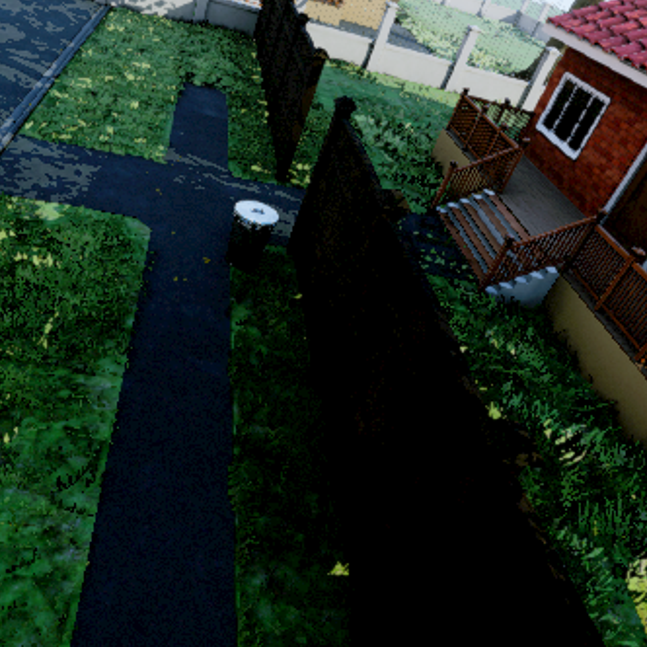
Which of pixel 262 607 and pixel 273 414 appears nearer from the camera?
pixel 262 607

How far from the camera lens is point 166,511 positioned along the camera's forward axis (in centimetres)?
576

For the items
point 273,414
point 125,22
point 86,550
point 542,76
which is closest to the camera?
point 86,550

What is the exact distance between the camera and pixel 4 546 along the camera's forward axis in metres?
4.96

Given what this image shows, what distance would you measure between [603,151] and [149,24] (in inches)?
540

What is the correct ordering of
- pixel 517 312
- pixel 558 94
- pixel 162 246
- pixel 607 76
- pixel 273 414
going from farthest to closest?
pixel 558 94 > pixel 607 76 > pixel 517 312 > pixel 162 246 > pixel 273 414

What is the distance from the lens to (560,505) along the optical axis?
7.54 meters

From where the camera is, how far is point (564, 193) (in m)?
14.3

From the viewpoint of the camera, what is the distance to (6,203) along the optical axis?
28.6ft

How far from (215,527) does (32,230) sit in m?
5.13

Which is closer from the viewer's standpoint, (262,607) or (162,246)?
(262,607)

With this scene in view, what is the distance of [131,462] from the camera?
600 cm

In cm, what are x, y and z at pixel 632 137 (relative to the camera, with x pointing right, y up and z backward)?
(583, 365, -1260)

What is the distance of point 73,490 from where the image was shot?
18.3ft

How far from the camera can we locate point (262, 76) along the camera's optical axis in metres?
17.3

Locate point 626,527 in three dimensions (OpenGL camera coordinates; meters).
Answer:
(3.14, -2.11, -7.43)

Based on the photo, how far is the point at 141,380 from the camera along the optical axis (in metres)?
6.85

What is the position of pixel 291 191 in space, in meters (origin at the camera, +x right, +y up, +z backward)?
(-0.67, 2.57, -11.86)

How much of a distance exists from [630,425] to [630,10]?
9.87 meters

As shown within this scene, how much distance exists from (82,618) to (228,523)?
152 cm

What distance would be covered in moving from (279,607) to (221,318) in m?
3.77

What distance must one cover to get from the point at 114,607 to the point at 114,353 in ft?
9.49

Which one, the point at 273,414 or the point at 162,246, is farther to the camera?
the point at 162,246
